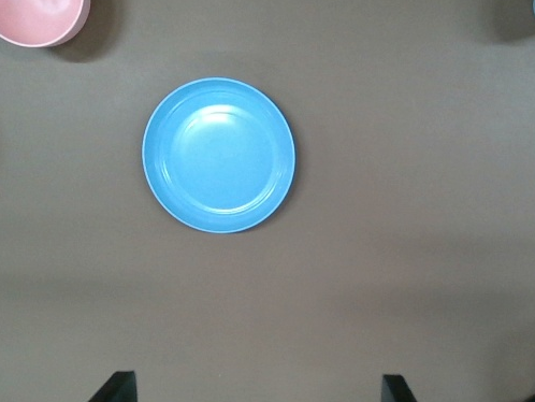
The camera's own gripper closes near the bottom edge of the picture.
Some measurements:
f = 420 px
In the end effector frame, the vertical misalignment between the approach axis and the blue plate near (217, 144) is 131 mm up.
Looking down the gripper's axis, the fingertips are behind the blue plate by 406 mm.
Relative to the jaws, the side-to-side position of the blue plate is 82 mm left.
